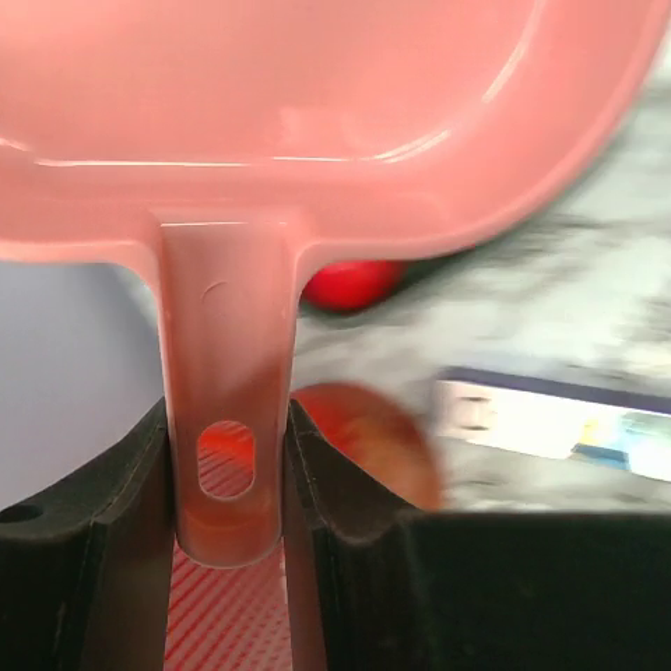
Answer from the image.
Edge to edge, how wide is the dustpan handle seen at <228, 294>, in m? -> 0.025 m
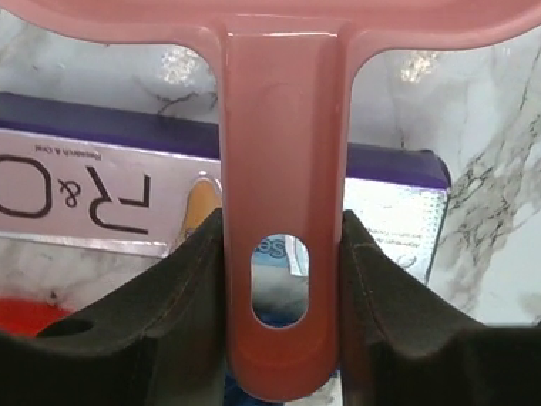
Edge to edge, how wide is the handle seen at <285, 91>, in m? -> 0.024 m
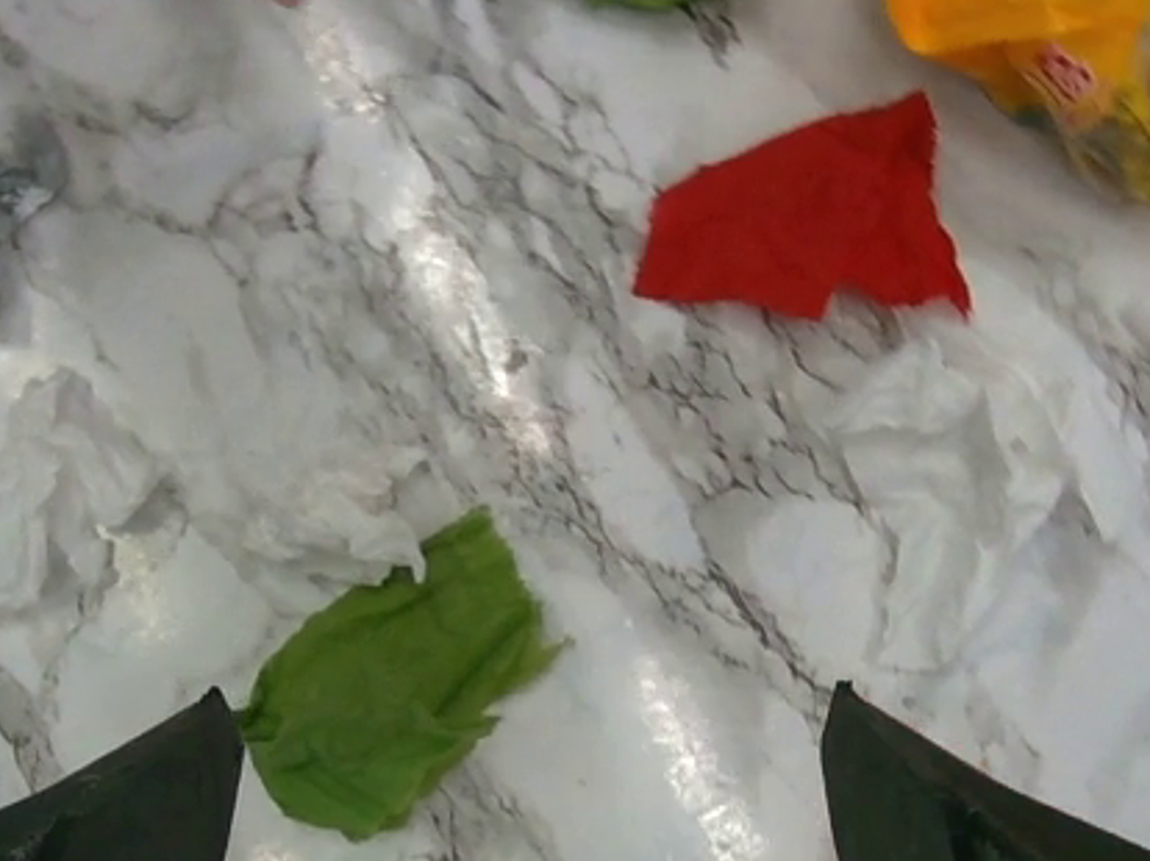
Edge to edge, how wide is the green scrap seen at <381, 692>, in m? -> 0.061 m
